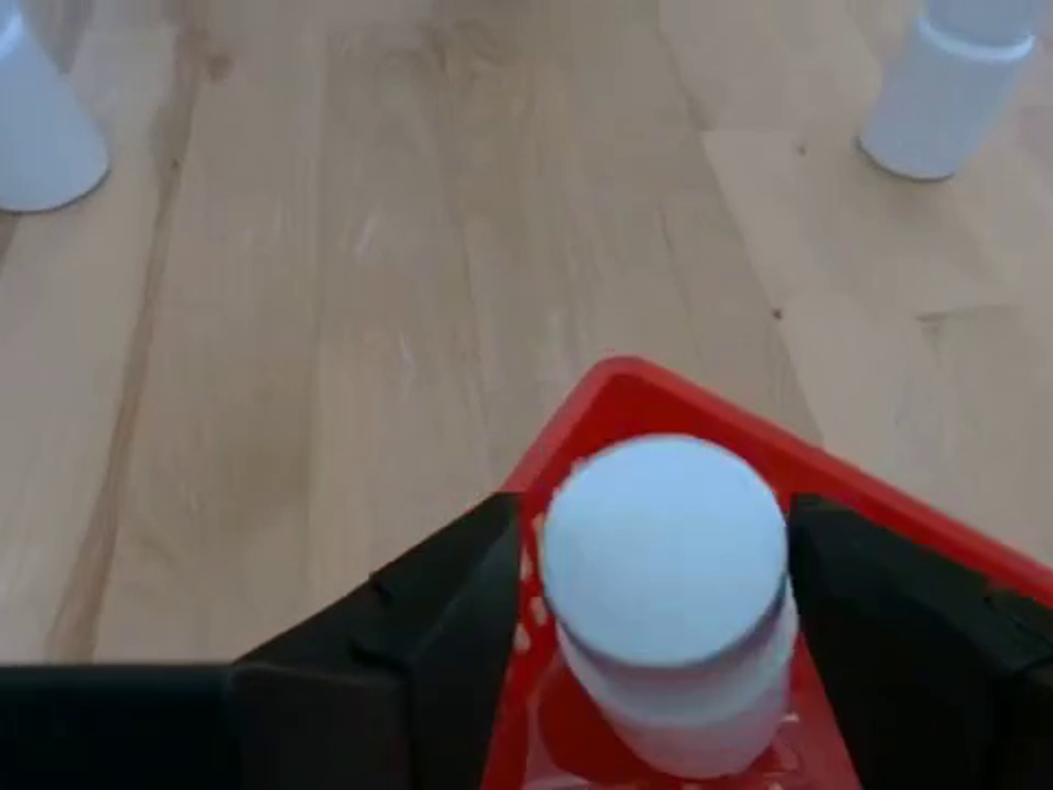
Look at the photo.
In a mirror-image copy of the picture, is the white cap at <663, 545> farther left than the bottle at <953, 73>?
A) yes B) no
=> B
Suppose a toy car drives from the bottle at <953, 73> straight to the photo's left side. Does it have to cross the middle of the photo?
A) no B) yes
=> B
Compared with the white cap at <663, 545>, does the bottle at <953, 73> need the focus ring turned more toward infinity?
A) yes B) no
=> A
